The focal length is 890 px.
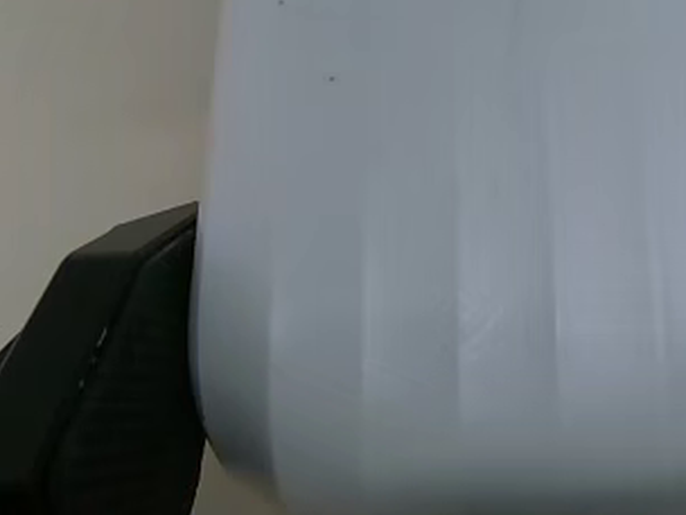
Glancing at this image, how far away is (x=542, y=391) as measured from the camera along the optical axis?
68 mm

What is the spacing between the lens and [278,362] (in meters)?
0.074

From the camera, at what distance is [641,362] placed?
0.222ft

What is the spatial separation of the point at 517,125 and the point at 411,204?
0.038 ft

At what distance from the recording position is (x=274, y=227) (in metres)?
0.077

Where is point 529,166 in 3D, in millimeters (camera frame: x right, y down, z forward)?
(16, -8, 74)

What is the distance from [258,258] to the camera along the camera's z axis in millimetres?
77

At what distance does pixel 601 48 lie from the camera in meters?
0.077

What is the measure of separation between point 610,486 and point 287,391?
26 millimetres

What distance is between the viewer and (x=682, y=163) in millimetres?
72

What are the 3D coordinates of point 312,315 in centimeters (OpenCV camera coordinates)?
(-0.2, 0.5, 7.4)

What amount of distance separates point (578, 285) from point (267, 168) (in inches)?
1.16

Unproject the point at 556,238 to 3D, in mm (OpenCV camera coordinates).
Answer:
(17, -2, 72)

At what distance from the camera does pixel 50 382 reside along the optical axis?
67 millimetres

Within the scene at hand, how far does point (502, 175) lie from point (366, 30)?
20mm

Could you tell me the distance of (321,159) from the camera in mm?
79

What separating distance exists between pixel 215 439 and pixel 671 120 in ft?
0.160
